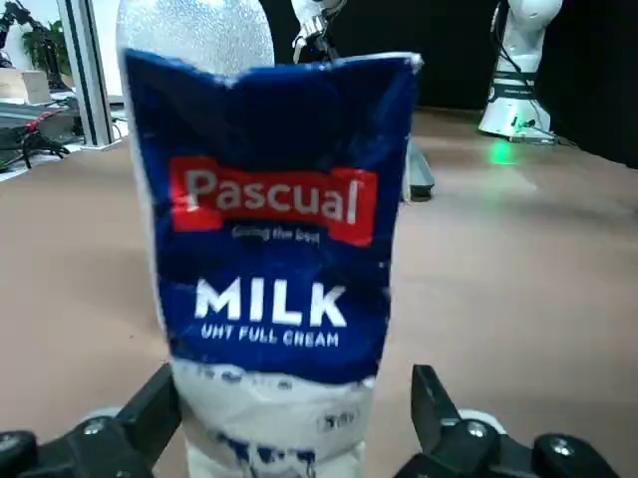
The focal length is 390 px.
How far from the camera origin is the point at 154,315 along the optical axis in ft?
1.036

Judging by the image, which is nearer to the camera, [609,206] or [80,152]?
[609,206]

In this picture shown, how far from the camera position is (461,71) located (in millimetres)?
1469

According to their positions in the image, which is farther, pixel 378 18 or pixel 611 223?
pixel 378 18

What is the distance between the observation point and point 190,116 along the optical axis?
0.296 ft

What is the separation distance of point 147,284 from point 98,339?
76 millimetres

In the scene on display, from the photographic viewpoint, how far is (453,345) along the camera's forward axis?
30.6 cm

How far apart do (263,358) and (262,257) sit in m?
0.029

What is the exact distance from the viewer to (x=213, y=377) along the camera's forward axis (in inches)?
4.41

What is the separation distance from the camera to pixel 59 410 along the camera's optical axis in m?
0.230

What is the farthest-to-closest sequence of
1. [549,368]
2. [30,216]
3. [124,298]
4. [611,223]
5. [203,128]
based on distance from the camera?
[611,223], [30,216], [124,298], [549,368], [203,128]

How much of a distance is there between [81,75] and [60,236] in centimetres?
42.2

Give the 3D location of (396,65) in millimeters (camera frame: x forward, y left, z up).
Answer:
(83, -16, 39)

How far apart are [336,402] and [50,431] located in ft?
0.654

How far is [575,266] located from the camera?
437mm

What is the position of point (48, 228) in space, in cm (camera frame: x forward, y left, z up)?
(44.2, 31.4, 1.9)

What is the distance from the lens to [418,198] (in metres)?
0.610

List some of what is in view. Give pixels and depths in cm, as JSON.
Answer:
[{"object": "milk", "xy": [280, 250], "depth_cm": 10.5}]
